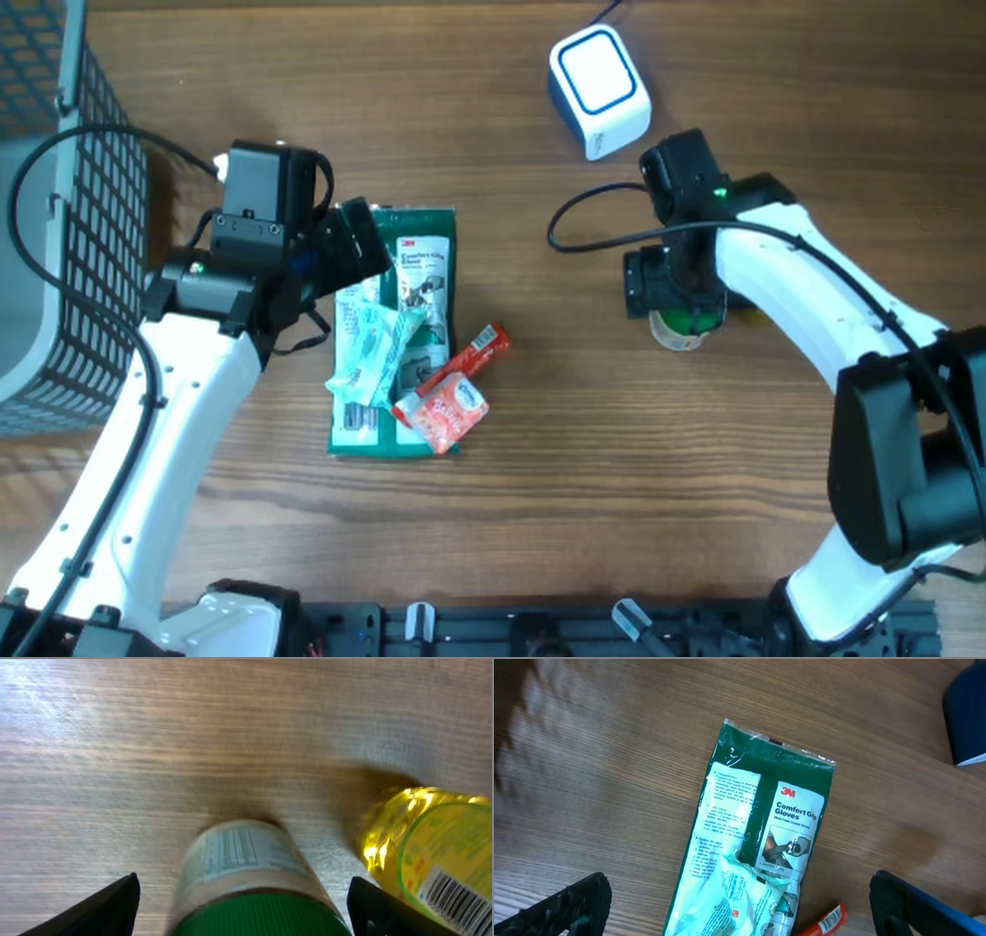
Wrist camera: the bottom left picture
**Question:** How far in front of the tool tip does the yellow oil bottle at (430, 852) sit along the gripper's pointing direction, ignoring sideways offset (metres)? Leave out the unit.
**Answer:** 0.012

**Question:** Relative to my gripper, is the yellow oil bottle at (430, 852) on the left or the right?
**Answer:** right

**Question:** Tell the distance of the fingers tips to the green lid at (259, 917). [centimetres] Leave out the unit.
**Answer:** 2.5

